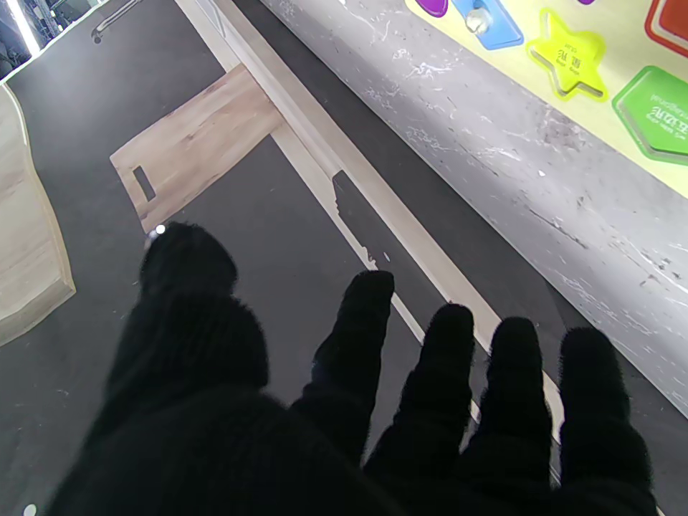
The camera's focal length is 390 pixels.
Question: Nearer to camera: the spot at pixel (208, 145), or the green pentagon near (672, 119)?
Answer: The green pentagon near (672, 119) is nearer.

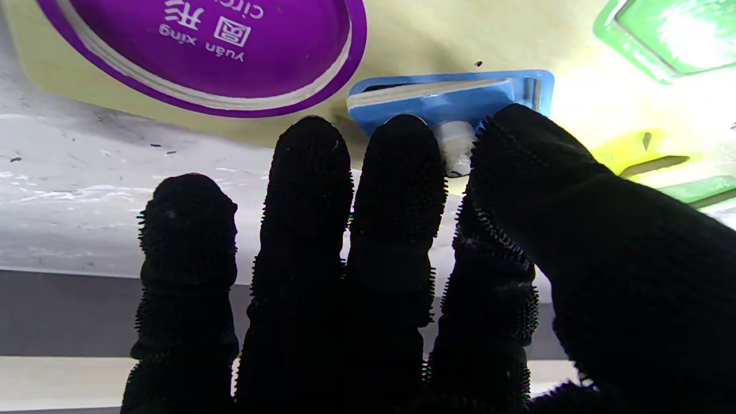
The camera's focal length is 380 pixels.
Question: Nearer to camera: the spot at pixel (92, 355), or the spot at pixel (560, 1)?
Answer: The spot at pixel (560, 1) is nearer.

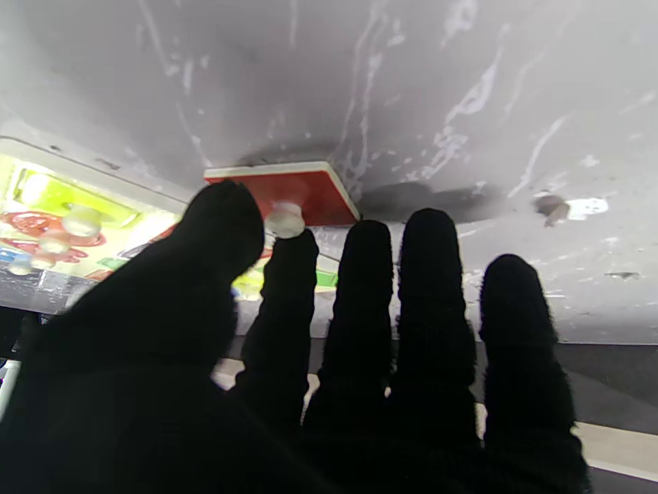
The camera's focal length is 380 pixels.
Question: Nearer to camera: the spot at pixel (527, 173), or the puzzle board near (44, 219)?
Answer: The spot at pixel (527, 173) is nearer.

